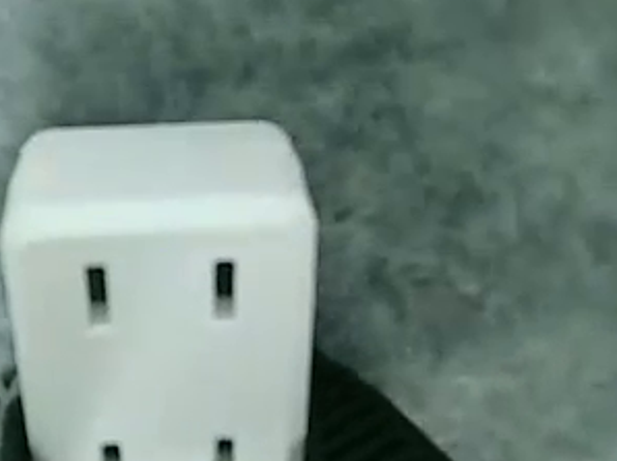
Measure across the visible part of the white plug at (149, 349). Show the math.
Actual size ≈ 3.1 cm
Edge pixels: (18, 353), (312, 345)
Size in the image = √((312 − 18)² + (353 − 345)²) = 294 px
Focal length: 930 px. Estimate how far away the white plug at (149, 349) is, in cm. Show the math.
Depth = focal length × actual size / size in the image = 930 × 3.1 / 294 = 9.8 cm
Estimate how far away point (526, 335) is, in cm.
13.6
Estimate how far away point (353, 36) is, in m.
0.117
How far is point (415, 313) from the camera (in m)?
0.134
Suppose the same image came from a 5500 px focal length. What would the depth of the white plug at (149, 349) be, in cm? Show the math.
Depth = focal length × actual size / size in the image = 5500 × 3.1 / 294 = 58.0 cm
